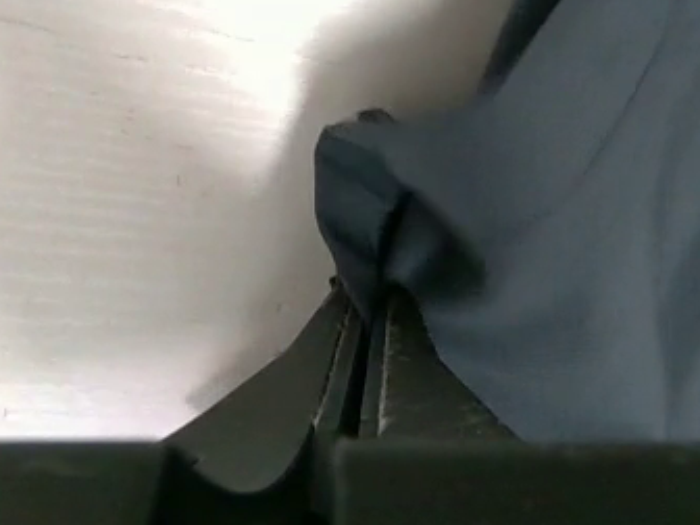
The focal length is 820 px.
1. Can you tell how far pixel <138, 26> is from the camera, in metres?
0.117 metres
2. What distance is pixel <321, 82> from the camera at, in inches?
5.1 inches
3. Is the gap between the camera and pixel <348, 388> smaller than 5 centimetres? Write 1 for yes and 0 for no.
0
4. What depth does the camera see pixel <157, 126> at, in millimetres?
128 millimetres
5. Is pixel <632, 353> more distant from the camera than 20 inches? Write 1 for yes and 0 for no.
0
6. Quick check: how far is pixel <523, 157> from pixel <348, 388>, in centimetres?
5.9 centimetres
